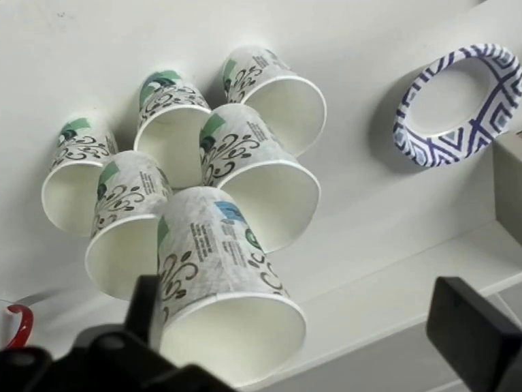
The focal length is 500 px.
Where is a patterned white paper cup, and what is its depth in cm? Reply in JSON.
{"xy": [262, 82], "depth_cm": 42.4}
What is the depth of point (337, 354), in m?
0.766
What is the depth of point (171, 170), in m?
0.538
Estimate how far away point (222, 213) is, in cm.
31.8
